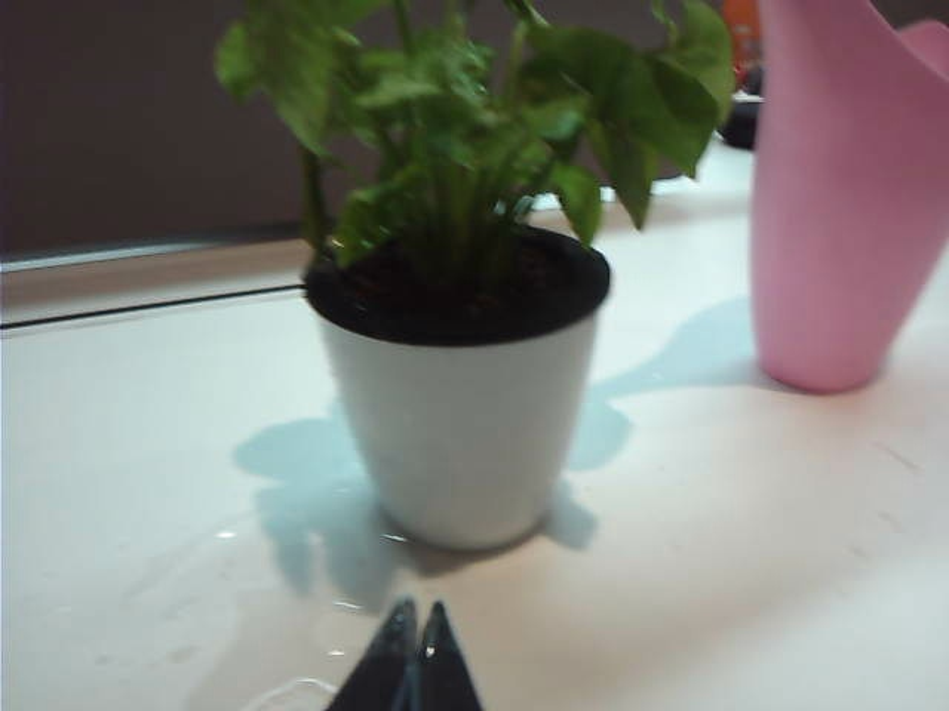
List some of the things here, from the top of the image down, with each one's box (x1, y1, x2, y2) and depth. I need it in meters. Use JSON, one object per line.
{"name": "potted green plant", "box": [216, 0, 734, 550], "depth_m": 0.288}
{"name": "pink plastic watering can", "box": [752, 0, 949, 393], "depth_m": 0.366}

